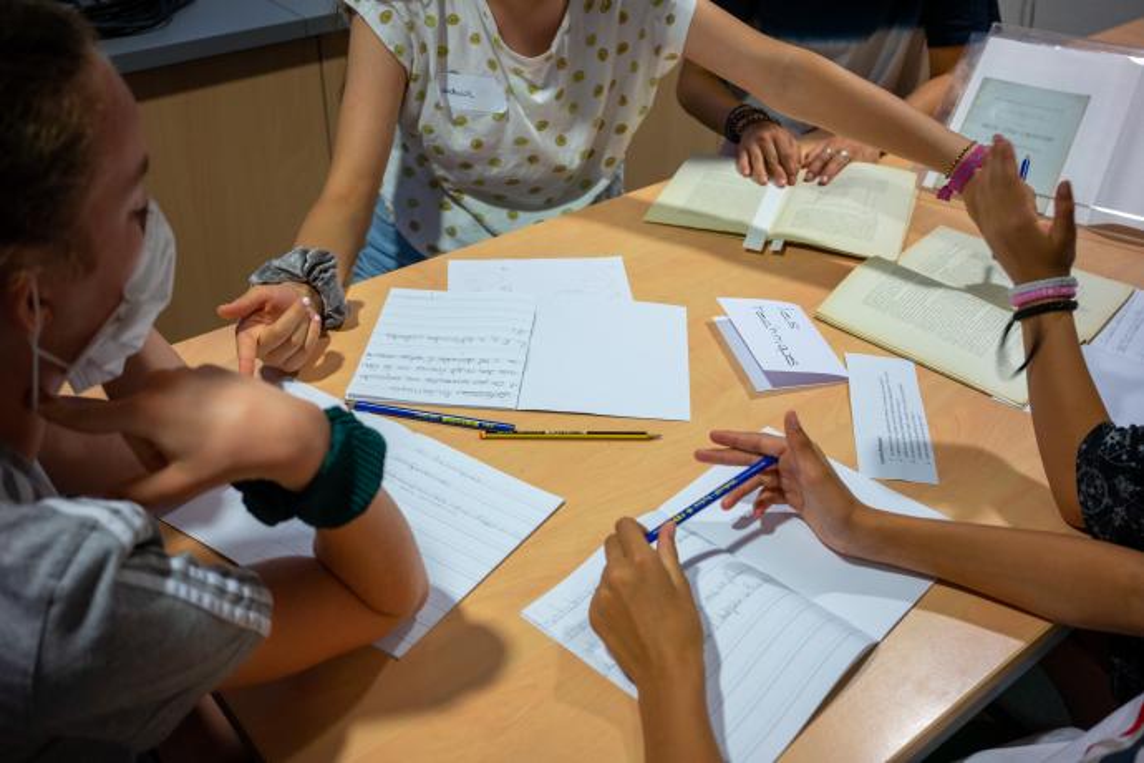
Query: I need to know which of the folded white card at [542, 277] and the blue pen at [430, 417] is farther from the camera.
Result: folded white card
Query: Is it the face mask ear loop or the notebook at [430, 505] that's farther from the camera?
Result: notebook
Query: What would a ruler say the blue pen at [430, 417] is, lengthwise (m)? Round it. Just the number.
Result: 0.13
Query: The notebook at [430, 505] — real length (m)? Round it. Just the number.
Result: 0.26
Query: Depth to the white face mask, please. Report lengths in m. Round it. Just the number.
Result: 0.73
